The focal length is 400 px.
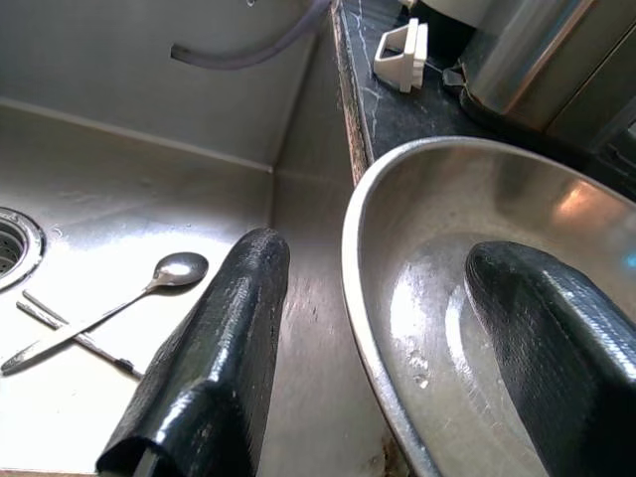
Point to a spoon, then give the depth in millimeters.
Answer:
(160, 277), 390 millimeters

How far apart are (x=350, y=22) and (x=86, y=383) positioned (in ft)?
1.225

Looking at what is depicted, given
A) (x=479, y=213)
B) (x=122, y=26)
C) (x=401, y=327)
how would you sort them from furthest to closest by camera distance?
(x=122, y=26) > (x=479, y=213) > (x=401, y=327)

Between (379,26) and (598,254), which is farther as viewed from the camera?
(379,26)

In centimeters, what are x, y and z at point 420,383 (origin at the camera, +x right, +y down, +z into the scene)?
(3.1, 4.6, 12.2)

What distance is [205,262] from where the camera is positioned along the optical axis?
0.421m

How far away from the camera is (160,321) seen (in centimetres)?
37.0

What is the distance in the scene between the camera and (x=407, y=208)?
153 mm

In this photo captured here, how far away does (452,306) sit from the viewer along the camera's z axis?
14.5cm

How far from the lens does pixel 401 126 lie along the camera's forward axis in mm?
240

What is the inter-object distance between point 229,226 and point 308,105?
17.5 cm

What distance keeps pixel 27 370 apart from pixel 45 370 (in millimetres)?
12

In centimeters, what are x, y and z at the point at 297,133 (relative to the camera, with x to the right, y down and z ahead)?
(-2.3, -10.0, 40.1)

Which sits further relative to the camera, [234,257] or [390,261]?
[390,261]

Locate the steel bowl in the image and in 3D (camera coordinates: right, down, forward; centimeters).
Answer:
(432, 308), at (4.0, 2.7, 14.3)

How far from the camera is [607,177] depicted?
296mm

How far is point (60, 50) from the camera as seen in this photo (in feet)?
1.412

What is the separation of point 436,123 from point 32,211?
39.7cm

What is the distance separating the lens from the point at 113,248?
40.1 centimetres
